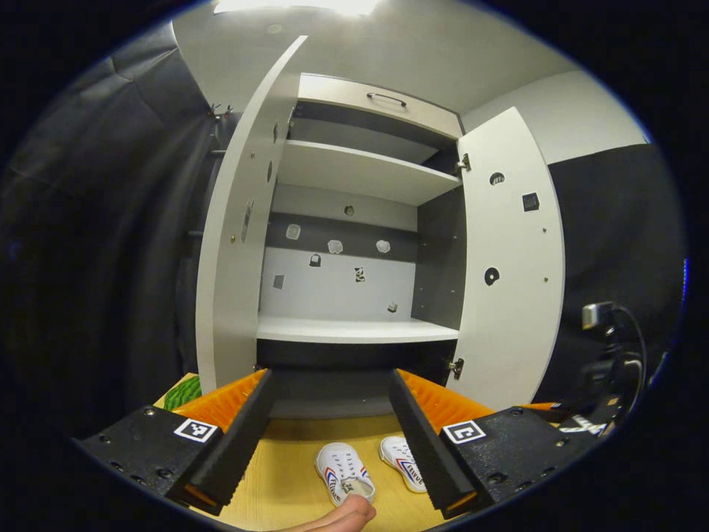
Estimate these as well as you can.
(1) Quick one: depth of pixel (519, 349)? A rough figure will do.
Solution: 0.31 m
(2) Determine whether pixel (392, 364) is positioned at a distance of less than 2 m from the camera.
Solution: yes
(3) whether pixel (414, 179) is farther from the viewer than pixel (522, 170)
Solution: yes
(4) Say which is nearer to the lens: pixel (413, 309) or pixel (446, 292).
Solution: pixel (446, 292)
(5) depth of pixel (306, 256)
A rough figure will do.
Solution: 0.67 m
